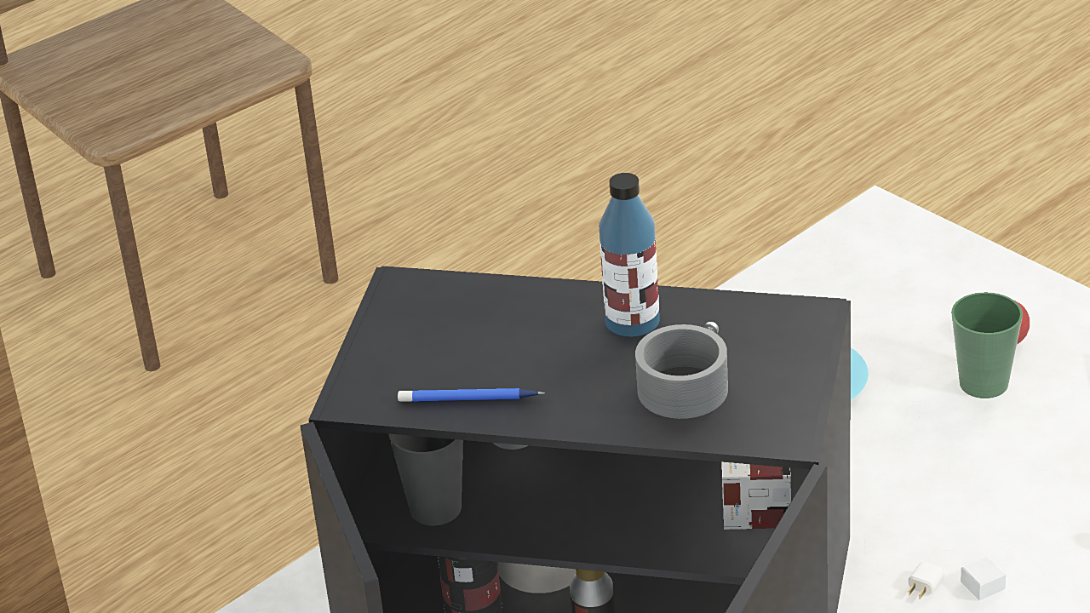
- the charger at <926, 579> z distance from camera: 9.2 ft
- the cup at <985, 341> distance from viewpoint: 9.8 ft
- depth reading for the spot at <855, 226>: 11.0 ft
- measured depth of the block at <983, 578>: 9.1 ft
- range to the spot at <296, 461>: 14.1 ft
